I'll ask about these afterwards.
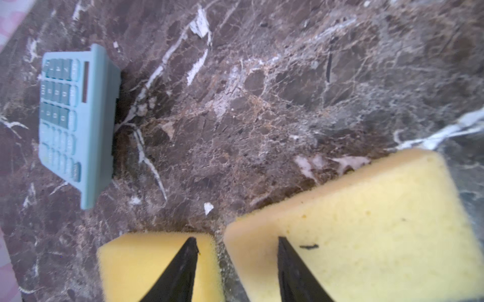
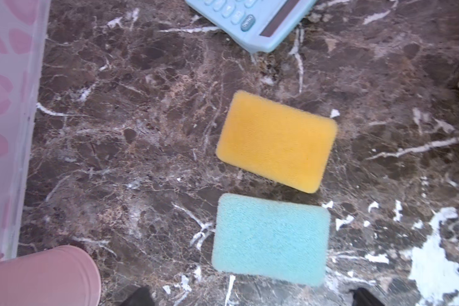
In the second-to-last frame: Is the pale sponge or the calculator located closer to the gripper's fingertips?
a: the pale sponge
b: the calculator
a
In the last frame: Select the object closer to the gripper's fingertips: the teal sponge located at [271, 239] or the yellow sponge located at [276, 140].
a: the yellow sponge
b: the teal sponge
b
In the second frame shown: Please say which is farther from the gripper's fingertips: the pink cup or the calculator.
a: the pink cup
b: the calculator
b
